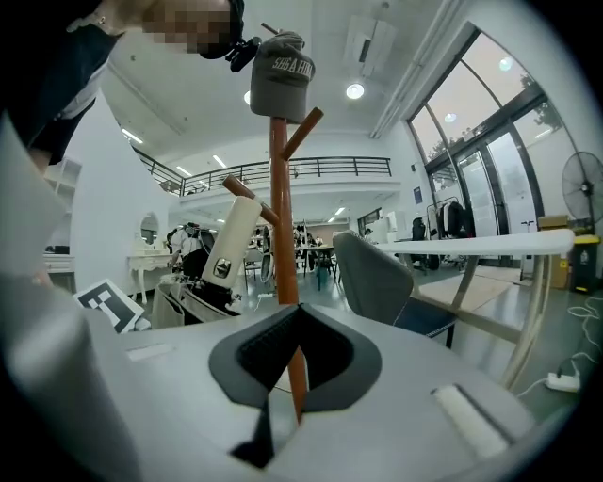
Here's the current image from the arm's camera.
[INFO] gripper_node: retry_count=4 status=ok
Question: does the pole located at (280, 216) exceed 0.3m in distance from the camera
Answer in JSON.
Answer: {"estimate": false}

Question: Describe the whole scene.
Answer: A wooden coat stand with a grey cap on top and a pale bag hanging from a peg stands in a bright, high-ceilinged room, seen past a dark gripper. A grey chair and a white table are to the right, near tall glass doors and a standing fan. A person leans in at the top left, and a railed upper level runs across the back.

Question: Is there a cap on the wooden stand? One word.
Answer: Yes

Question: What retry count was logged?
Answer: The logged retry count was 4.

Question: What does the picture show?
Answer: It shows a gripper's view of a wooden coat stand holding a cap and a bag in a large indoor space with tables and chairs.

